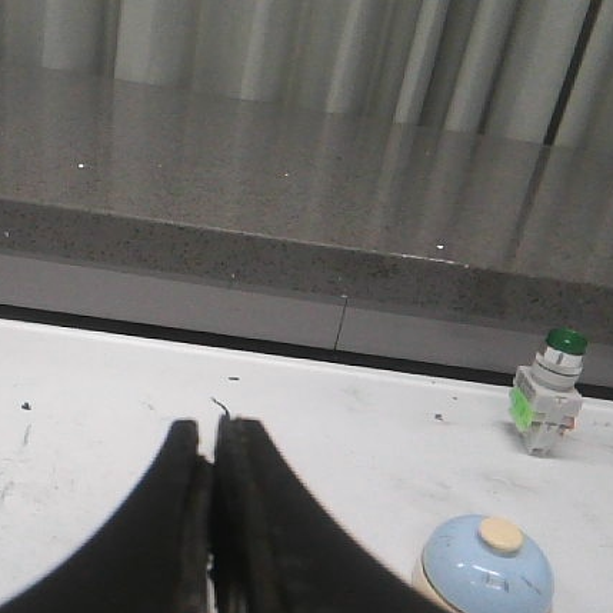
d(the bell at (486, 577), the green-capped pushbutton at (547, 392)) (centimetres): 17.3
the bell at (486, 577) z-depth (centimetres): 31.7
